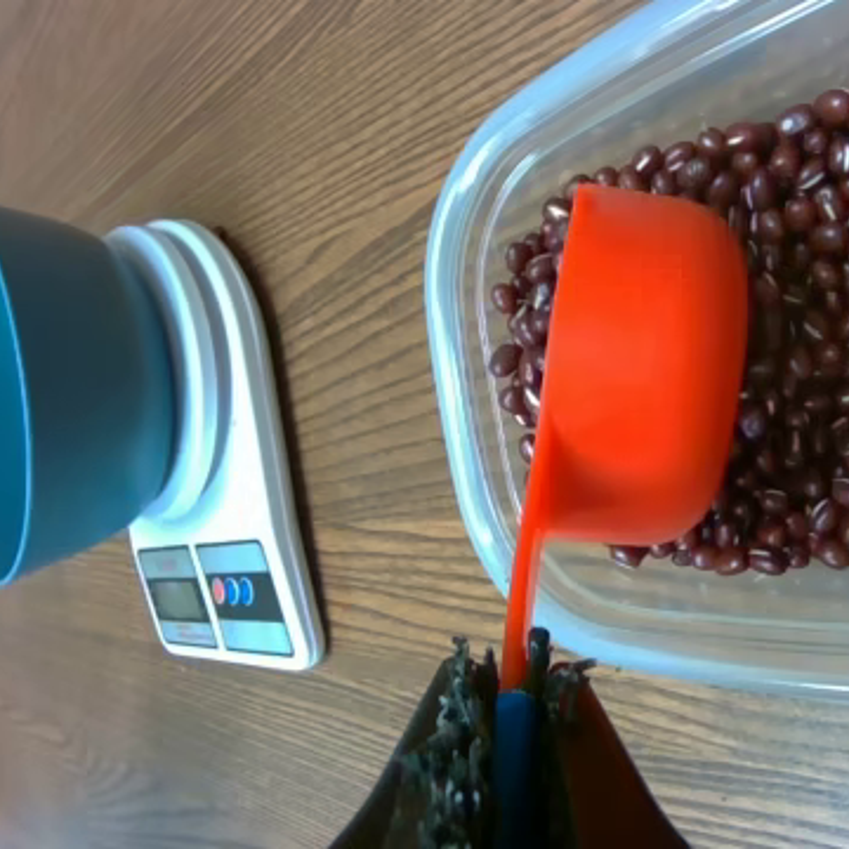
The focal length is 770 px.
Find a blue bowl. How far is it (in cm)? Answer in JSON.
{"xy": [45, 373], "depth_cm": 27.6}
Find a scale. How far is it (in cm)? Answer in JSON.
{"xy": [218, 550], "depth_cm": 36.2}
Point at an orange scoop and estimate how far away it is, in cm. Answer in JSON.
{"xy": [652, 291], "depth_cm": 11.5}
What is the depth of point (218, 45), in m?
0.36
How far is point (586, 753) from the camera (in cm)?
6.8
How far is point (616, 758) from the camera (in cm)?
6.8
